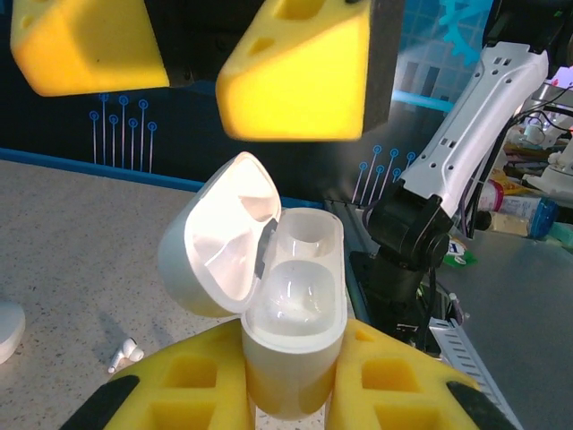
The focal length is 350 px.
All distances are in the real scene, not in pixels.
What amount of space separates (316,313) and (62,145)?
78.3cm

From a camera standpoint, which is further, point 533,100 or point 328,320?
point 533,100

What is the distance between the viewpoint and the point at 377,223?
1.334ft

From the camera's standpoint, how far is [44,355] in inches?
11.67

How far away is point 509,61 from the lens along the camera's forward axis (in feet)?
1.22

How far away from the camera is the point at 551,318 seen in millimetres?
502

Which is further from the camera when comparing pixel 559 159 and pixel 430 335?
pixel 559 159

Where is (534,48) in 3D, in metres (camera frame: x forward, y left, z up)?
(0.361, -0.259, 0.173)

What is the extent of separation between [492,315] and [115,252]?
51.5 centimetres

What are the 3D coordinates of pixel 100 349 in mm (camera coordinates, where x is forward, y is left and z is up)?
(312, 168, -122)

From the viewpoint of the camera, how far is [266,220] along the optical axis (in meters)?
0.09

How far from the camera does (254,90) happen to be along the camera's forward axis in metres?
0.08

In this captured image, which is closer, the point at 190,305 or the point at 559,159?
the point at 190,305

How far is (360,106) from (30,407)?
319mm

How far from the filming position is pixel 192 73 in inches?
6.66

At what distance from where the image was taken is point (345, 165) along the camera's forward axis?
0.72 meters

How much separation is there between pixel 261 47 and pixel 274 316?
0.190 feet

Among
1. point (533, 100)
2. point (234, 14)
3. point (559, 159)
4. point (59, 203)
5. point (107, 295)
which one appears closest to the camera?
point (234, 14)

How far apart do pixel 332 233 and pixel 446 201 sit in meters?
0.32

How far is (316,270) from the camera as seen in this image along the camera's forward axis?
75 millimetres

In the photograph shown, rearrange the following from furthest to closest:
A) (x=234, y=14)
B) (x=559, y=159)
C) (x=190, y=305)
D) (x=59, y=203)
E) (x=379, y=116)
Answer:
1. (x=559, y=159)
2. (x=59, y=203)
3. (x=234, y=14)
4. (x=379, y=116)
5. (x=190, y=305)

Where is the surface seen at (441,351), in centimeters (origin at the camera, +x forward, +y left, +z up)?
(39.5, -17.8, -15.7)

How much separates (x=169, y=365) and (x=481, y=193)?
0.77 metres
